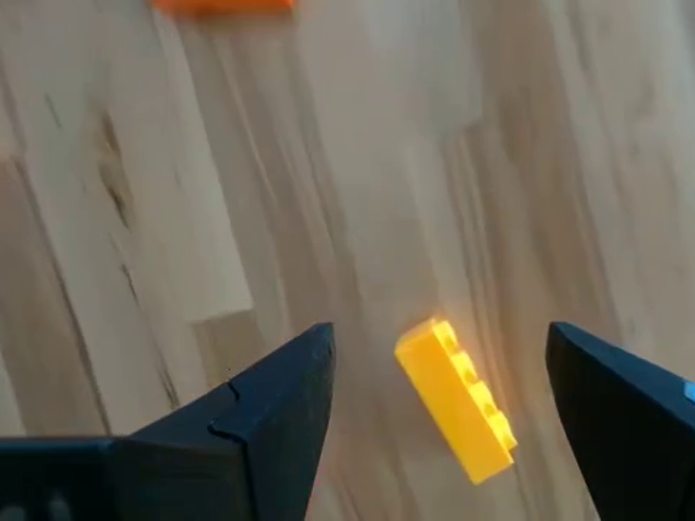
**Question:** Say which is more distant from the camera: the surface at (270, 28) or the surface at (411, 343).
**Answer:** The surface at (270, 28).

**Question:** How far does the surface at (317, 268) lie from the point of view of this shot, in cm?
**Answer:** 22.4cm.

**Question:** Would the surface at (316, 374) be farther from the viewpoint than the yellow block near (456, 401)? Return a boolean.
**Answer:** False

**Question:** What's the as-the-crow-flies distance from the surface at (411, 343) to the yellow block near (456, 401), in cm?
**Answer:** 2.9cm.

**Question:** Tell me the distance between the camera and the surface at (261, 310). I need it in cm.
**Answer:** 22.9cm.

